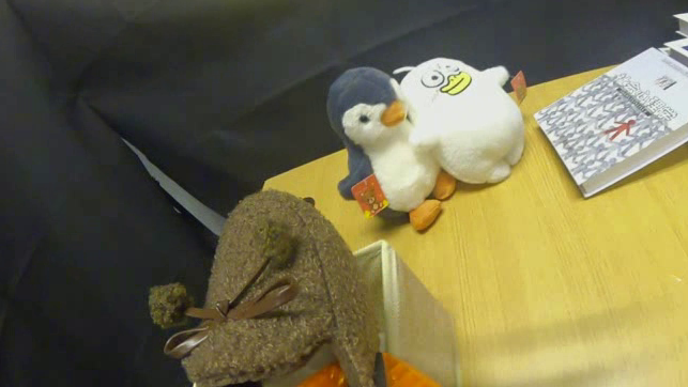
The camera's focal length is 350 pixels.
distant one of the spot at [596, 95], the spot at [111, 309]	the spot at [111, 309]
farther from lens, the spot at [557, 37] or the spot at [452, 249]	the spot at [557, 37]
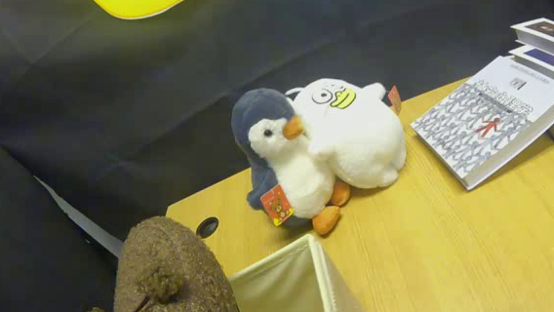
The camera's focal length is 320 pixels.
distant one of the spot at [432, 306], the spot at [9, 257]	the spot at [9, 257]
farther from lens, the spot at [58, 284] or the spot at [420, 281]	the spot at [58, 284]
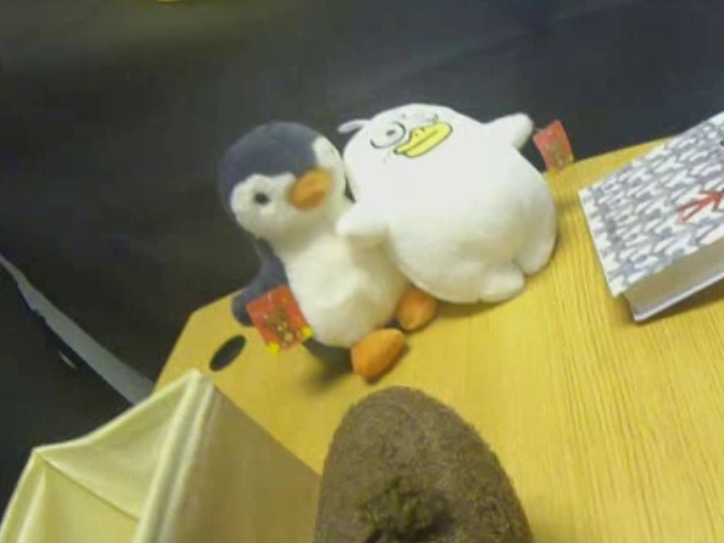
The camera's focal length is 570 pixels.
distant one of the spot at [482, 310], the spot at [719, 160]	the spot at [482, 310]
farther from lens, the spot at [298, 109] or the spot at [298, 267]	the spot at [298, 109]
